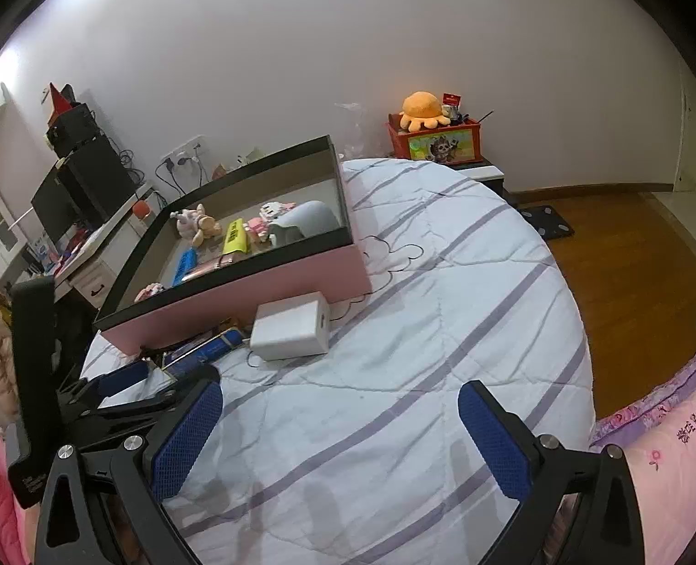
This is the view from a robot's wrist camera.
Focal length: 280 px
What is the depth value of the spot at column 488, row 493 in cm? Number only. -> 9.4
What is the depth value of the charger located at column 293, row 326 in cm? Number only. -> 18.0
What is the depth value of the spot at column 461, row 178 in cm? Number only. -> 28.8
